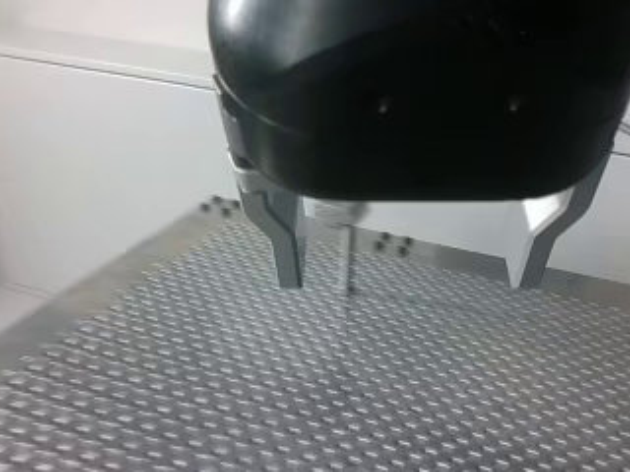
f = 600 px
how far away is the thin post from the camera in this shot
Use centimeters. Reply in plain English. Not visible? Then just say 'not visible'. 61.1 cm from the camera.
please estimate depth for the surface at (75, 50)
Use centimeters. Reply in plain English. Looks like 140.7 cm.
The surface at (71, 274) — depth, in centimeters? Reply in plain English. 172.2 cm, roughly.
